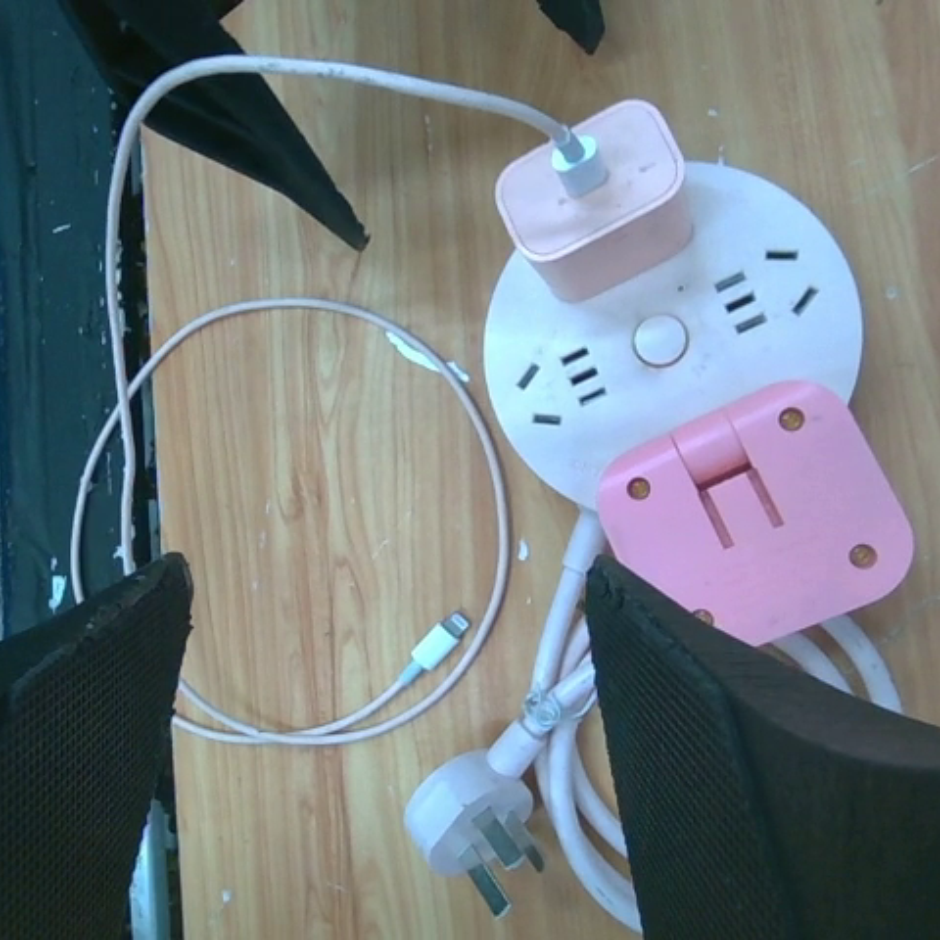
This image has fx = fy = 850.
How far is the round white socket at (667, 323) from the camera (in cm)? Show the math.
Physical size: about 9.8 cm
Edges: (492, 398), (838, 250)
Apparent size = sqrt((838 - 492)^2 + (398 - 250)^2) = 376 px
Distance = focal length * physical size / apparent size = 850 * 9.8 / 376 = 22.2 cm
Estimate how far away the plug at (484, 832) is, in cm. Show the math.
Physical size: about 3.4 cm
Edges: (425, 779), (520, 864)
Apparent size = sqrt((520 - 425)^2 + (864 - 779)^2) = 127 px
Distance = focal length * physical size / apparent size = 850 * 3.4 / 127 = 22.8 cm
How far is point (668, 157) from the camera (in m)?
0.191
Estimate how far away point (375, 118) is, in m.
0.295
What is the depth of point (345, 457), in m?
0.291
